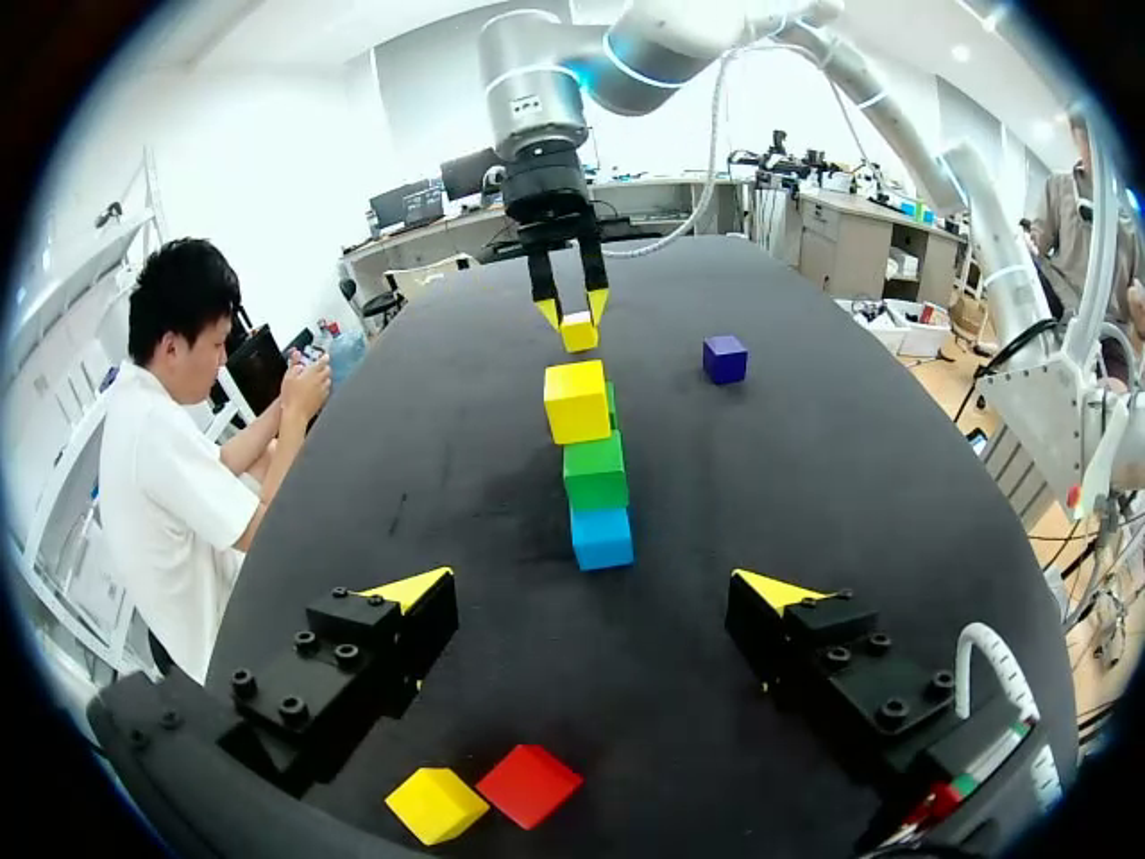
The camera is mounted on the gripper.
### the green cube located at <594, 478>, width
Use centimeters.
3.0

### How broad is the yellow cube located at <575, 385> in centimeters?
3.0

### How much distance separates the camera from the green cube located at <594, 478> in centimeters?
18.5

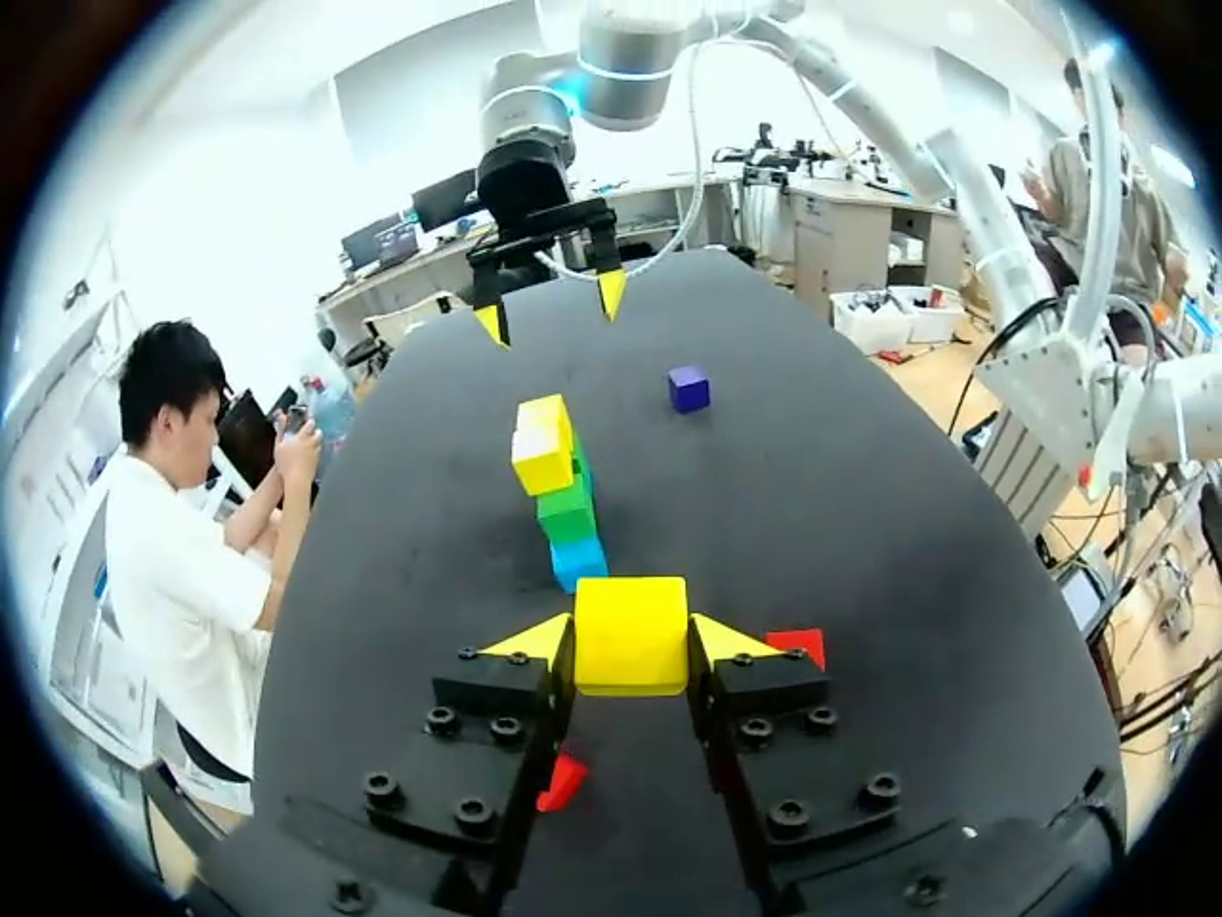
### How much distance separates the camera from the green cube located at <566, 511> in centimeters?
23.5

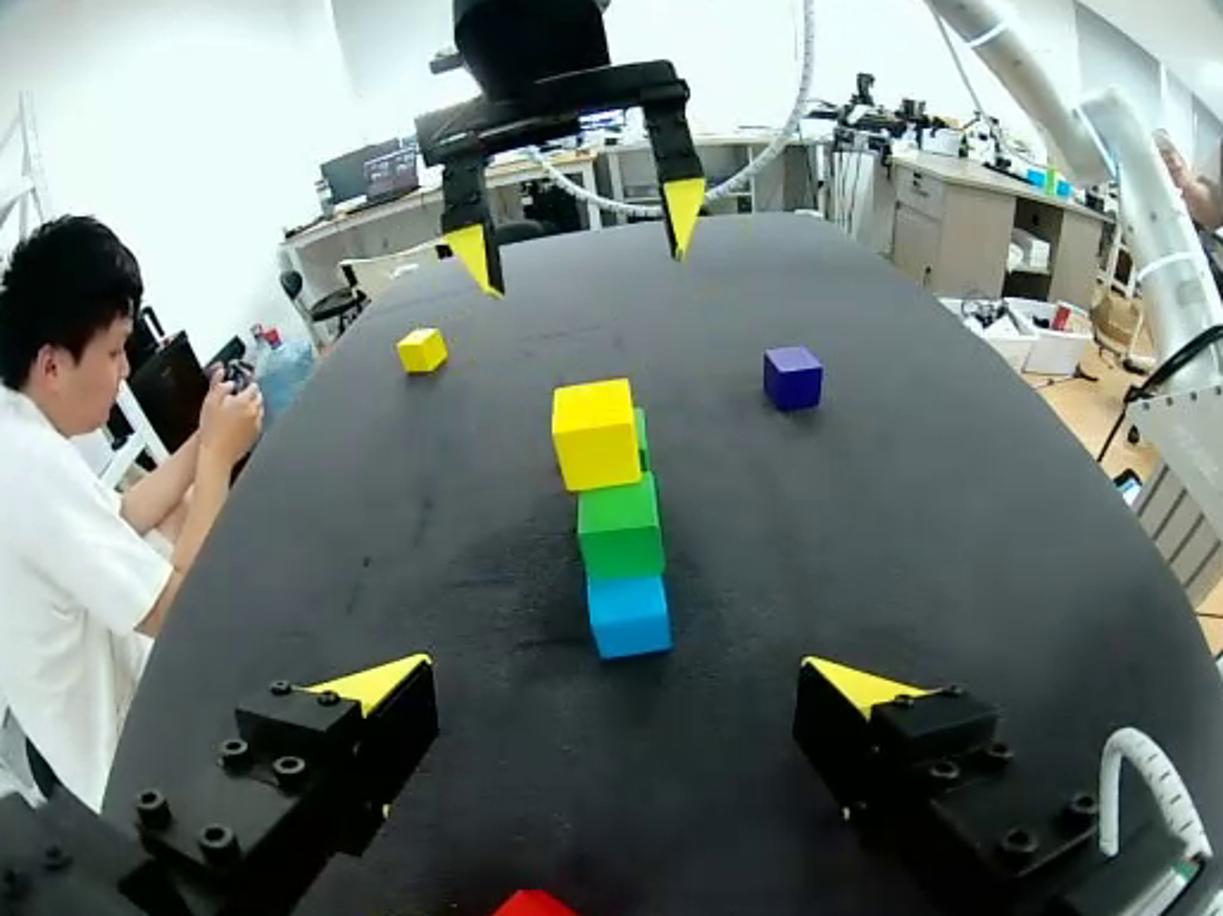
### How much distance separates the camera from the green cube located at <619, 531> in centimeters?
18.3

